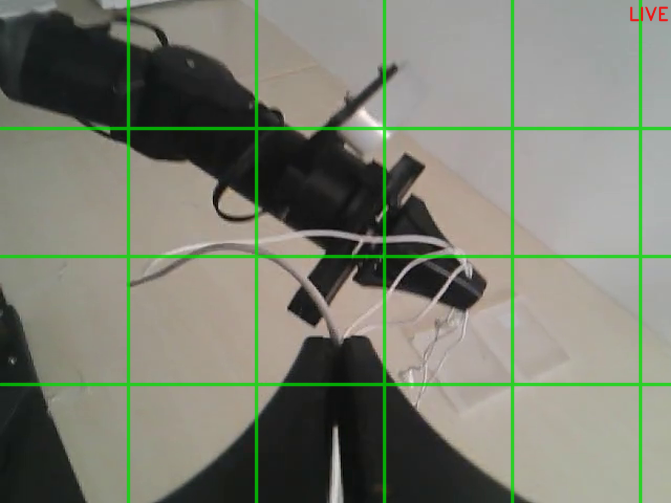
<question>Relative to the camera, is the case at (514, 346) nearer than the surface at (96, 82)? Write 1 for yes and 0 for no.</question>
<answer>0</answer>
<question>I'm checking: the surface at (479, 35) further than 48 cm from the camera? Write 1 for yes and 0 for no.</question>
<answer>1</answer>
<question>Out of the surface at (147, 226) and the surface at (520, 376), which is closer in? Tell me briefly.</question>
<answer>It's the surface at (520, 376).</answer>
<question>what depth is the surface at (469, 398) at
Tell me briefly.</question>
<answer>It's 63.5 cm away.</answer>
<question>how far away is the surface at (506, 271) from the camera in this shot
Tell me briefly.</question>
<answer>78.6 cm or so.</answer>
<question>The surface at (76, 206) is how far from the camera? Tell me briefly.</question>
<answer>The surface at (76, 206) sits about 78.9 cm away.</answer>
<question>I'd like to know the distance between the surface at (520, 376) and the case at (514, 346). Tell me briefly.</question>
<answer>4.4 cm or so.</answer>
